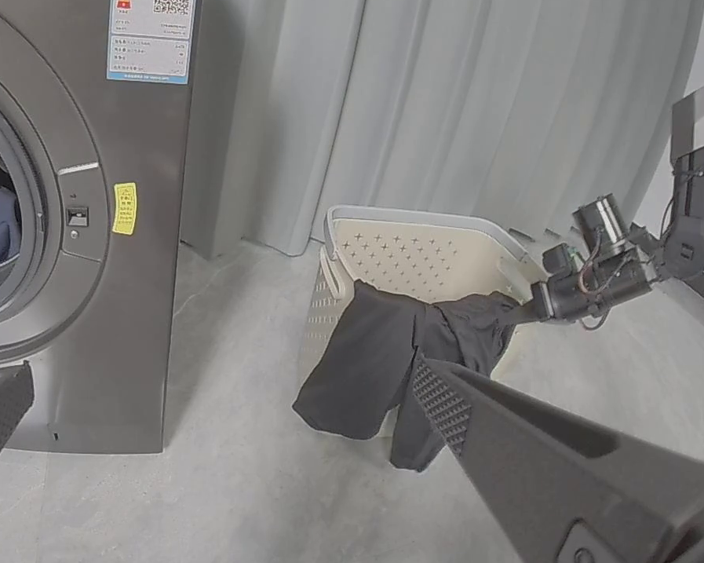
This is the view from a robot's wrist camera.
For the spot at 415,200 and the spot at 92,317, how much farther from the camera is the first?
85.9 centimetres.
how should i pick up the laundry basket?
lift it by the handles
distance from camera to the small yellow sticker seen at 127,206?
32.4 centimetres.
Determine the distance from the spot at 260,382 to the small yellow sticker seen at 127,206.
56.3 centimetres.
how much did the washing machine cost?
i can't tell its price from the photo.
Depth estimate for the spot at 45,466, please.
52.4 centimetres.
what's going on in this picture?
a robot arm is holding a dark piece of clothing over a cream laundry basket, next to a dark grey washing machine and in front of a pale curtain, with gripper jaws in the foreground.
